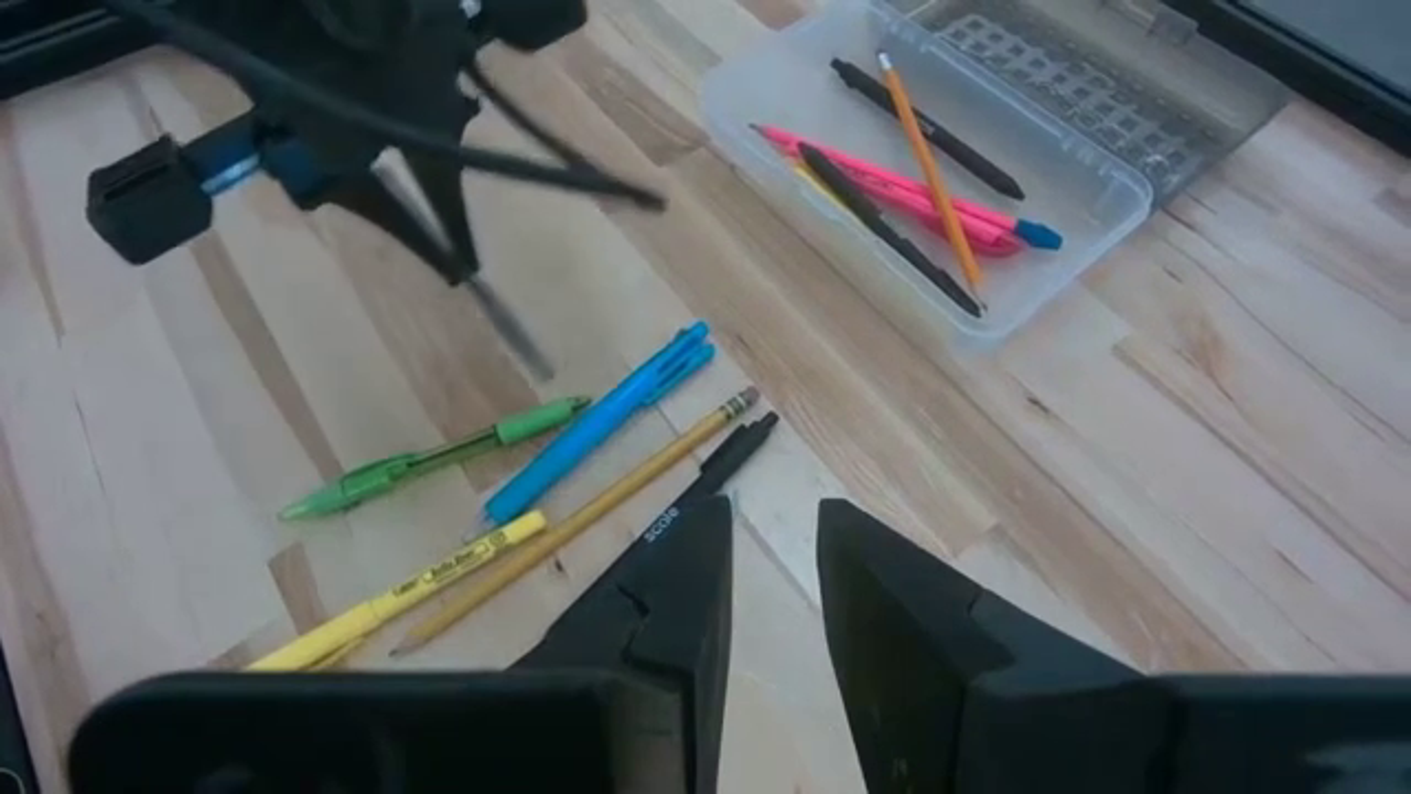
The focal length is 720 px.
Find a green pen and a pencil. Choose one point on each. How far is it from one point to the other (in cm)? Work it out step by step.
Green pen: at (375, 477), depth ≈ 31.5 cm
Pencil: at (501, 576), depth ≈ 29.8 cm
Difference in the image plane ≈ 7.2 cm
Depth difference = 31.5 − 29.8 = 1.7 cm
Distance = √(difference in the image plane² + depth difference²) = √(7.2² + 1.7²) = 7.4 cm
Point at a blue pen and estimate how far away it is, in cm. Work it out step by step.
Location: (688, 353)
Edge pixels: (489, 520), (709, 333)
Apparent size = √((709 − 489)² + (520 − 333)²) = 289 px
Physical size ≈ 13.3 cm
Distance from the camera = focal length × physical size / apparent size = 720 × 13.3 / 289 = 33.1 cm
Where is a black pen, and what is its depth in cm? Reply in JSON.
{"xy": [865, 84], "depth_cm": 42.8}
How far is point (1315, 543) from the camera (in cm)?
31.0
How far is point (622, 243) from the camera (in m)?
0.387
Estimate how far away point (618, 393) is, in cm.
33.0
